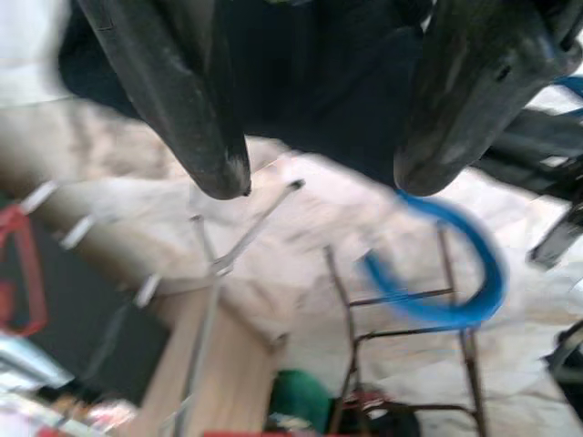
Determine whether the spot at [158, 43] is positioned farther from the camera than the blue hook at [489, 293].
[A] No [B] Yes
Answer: A
